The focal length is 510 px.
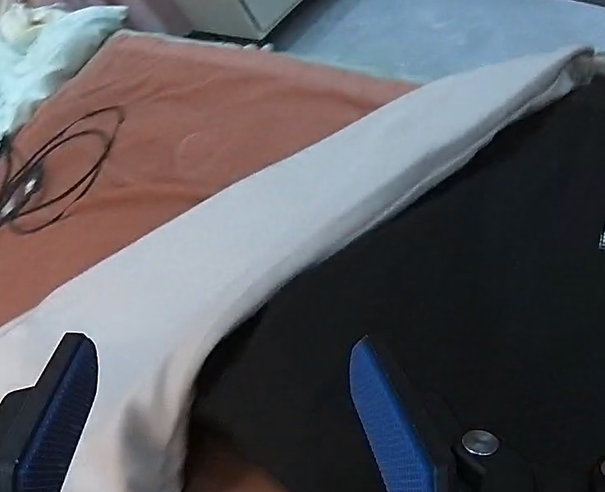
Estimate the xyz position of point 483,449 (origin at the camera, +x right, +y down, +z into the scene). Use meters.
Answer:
(0.032, 0.035, 0.079)

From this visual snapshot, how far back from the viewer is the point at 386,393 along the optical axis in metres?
0.10

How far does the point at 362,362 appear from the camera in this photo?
0.366 feet

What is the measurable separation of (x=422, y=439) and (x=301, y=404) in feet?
0.41

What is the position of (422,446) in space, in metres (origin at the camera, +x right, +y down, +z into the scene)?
(0.021, 0.034, 0.081)

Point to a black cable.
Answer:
[34,186]

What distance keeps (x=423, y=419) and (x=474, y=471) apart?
1.5 cm

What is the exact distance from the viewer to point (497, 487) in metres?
0.07

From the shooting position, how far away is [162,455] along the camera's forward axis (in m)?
0.23

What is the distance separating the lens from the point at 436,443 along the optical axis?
0.268ft

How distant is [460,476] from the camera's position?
0.08 m

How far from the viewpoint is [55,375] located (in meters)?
0.09

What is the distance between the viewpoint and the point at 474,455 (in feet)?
0.26
